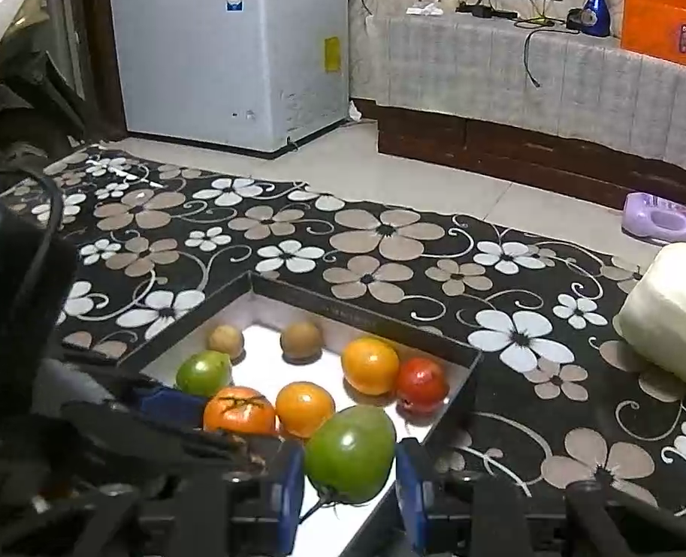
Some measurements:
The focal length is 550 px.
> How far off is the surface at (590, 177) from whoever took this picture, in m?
1.604
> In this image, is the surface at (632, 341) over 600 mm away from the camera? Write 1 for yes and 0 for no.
0
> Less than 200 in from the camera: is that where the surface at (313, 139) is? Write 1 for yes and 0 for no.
1
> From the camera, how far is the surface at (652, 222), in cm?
140.1
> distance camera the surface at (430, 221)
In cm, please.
53.8
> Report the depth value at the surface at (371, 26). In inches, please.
68.6
